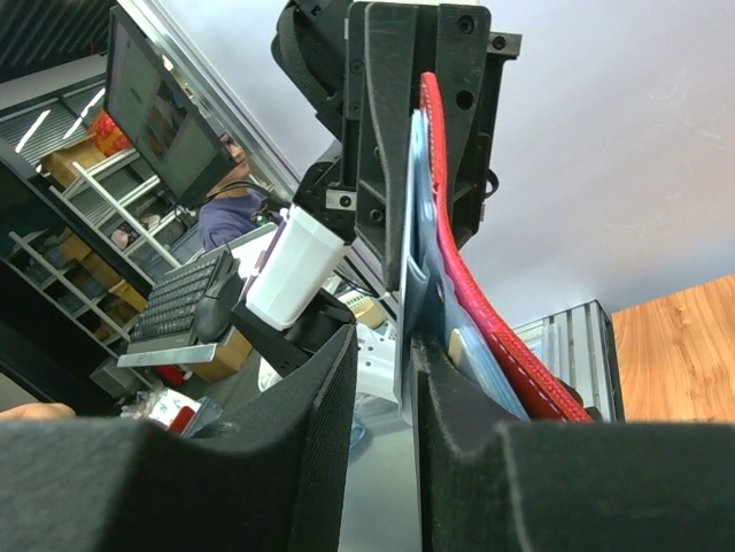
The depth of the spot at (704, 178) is 0.59 metres.
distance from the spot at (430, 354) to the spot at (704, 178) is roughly 0.64 metres
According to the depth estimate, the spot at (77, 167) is 3.87 metres from the camera.
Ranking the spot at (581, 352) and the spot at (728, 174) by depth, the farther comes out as the spot at (581, 352).
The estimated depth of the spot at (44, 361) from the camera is 3.89 metres.
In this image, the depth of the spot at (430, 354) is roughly 0.12 metres.
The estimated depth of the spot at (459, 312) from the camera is 0.12 metres.
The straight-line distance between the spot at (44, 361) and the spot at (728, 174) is 4.46 metres.
